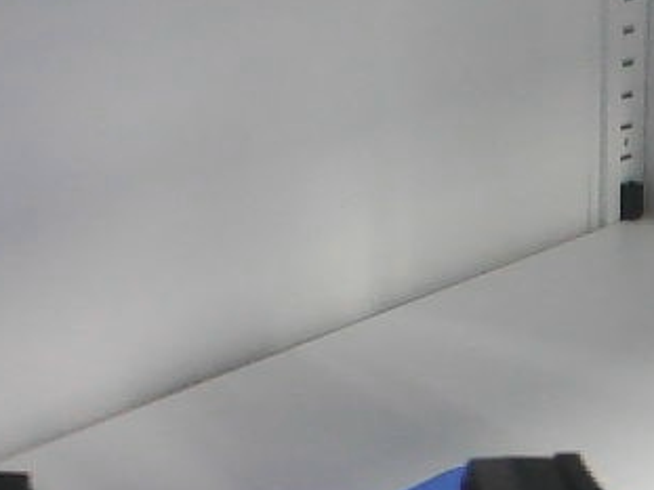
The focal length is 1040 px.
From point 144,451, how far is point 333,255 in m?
0.159

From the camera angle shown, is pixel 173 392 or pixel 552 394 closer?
pixel 552 394

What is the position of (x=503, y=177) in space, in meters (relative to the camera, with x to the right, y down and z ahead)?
(0.103, -0.039, 0.624)

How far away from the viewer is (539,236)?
0.652m

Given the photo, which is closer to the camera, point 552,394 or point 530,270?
point 552,394

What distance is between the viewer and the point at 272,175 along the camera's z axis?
528mm

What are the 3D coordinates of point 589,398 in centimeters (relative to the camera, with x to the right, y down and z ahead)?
(11.8, 6.9, 47.9)

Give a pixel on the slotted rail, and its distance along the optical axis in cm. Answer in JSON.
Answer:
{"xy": [627, 17], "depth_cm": 63.4}

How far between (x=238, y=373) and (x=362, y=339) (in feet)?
0.227

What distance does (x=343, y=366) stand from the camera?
0.523m

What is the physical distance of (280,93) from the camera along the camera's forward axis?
0.520 m

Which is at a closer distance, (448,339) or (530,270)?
(448,339)

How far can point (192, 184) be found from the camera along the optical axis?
1.649ft

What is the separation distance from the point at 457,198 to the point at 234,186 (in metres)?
0.151

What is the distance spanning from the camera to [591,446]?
44.3cm

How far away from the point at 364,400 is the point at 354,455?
1.82 inches

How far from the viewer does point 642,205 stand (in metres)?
0.677

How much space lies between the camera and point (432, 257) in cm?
60.7
